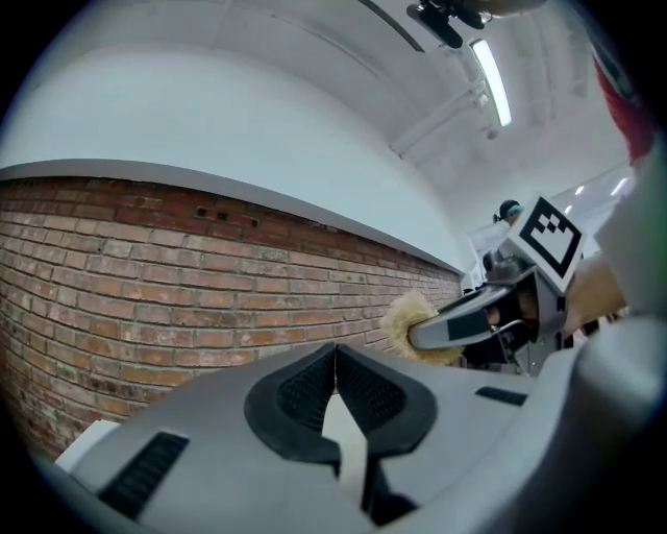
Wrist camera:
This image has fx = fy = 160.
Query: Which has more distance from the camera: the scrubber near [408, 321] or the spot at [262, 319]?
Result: The spot at [262, 319].
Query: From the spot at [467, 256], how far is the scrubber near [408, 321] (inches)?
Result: 126.0 in.
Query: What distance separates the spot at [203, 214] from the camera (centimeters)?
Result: 45.2 cm.
